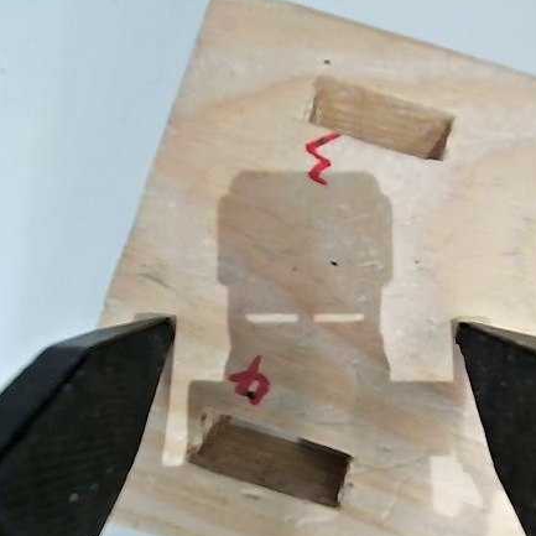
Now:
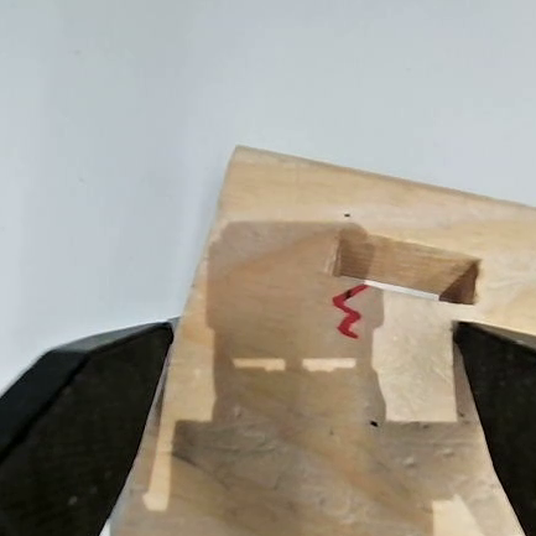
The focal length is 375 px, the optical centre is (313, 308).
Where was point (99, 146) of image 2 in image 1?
out of view
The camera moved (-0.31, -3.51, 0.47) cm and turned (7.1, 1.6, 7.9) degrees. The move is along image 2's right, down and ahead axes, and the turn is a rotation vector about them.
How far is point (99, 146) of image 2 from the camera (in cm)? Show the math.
Same point in image 1: out of view, so can't triangulate
Estimated depth ≈ 12.8 cm
